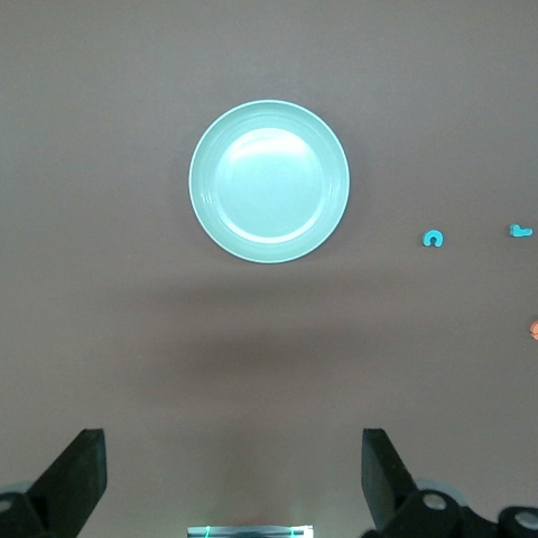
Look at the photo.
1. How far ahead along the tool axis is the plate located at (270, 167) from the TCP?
15.7 inches.
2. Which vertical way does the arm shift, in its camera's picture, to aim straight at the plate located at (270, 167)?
Up.
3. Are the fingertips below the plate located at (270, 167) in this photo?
Yes.
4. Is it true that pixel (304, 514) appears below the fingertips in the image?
Yes.
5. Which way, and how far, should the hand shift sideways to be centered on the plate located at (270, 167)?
Right: 0.8 inches.
